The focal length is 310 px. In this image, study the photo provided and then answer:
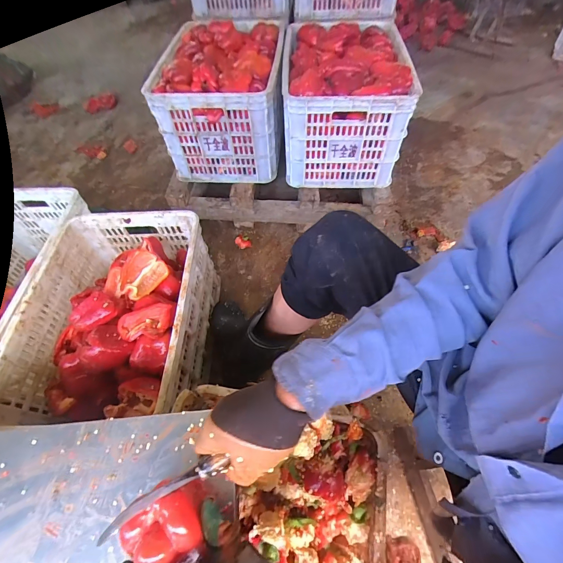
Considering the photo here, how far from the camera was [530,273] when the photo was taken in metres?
0.256

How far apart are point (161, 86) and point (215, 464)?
96.6 centimetres

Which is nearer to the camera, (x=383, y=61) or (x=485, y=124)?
(x=383, y=61)

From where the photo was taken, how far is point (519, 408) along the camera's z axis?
0.850ft

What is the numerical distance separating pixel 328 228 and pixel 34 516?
1.853 ft

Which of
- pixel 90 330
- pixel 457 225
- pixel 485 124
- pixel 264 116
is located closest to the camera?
pixel 90 330

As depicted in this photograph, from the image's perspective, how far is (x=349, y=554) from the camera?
1.458 feet

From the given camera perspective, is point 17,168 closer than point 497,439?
No

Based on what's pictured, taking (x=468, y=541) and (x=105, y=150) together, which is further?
(x=105, y=150)

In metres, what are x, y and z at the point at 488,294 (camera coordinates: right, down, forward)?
(0.211, 0.013, 0.312)

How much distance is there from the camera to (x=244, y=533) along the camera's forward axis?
0.457 m

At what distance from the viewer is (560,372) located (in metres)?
0.232

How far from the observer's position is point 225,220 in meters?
1.134

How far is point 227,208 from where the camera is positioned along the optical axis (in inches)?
41.39

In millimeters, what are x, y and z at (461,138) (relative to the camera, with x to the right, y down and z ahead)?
(833, -661, 1420)

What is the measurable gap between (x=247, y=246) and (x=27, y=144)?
1.386m

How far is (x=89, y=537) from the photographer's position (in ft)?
1.187

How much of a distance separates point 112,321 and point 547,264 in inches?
28.77

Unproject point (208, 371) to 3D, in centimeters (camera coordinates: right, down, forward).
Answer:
(-20.0, 24.7, 83.7)

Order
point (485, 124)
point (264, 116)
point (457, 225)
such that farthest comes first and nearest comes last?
point (485, 124) → point (457, 225) → point (264, 116)

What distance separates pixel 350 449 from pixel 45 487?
0.418m

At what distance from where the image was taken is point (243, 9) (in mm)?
1070

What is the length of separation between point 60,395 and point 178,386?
28.3 cm
